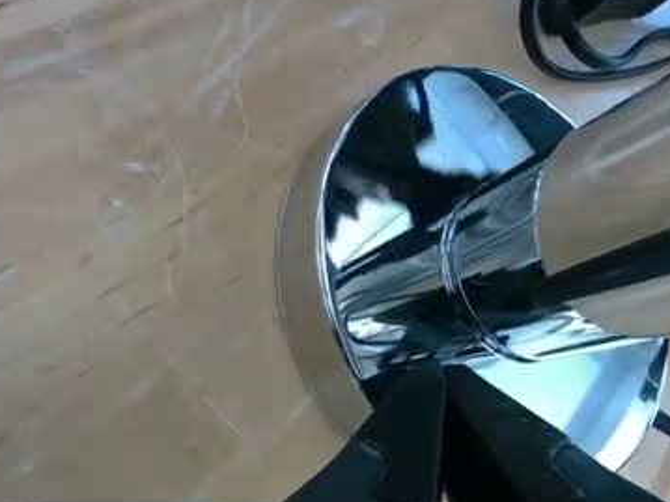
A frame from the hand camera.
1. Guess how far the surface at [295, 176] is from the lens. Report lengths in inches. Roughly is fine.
5 inches.
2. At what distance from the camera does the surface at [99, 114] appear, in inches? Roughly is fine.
4 inches.
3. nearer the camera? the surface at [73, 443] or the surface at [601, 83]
The surface at [73, 443].
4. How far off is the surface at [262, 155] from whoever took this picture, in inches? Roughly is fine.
5 inches.
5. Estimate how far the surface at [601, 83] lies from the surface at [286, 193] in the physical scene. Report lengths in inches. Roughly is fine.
4 inches.
